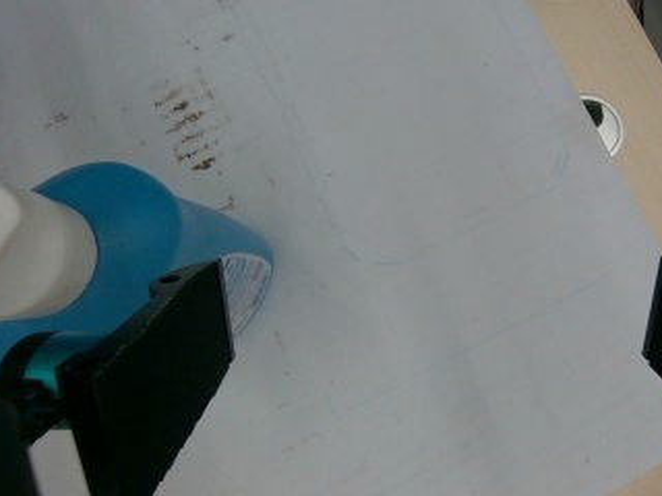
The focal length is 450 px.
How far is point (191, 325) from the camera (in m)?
0.08
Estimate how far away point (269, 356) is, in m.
0.29
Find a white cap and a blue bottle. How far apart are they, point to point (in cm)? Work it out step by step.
White cap: at (21, 238), depth ≈ 10.5 cm
Blue bottle: at (158, 232), depth ≈ 14.0 cm
Difference in the image plane ≈ 1.5 cm
Depth difference = 14.0 - 10.5 = 3.5 cm
Straight-line distance = sqrt(difference in the image plane^2 + depth difference^2) = sqrt(1.5^2 + 3.5^2) = 3.8 cm
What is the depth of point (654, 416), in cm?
30.1
